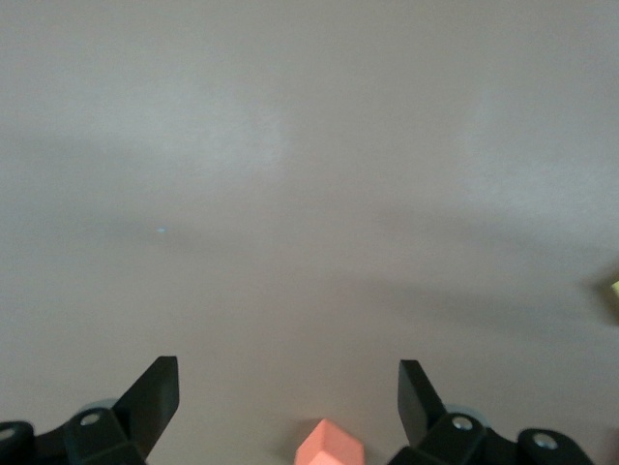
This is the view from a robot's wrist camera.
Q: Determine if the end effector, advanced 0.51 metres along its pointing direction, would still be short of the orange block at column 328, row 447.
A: No
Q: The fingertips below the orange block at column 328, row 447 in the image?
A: No.
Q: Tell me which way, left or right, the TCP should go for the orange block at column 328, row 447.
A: The answer is right.
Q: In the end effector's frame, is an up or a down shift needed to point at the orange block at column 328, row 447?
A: Move down.
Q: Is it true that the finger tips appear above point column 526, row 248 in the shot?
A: No.
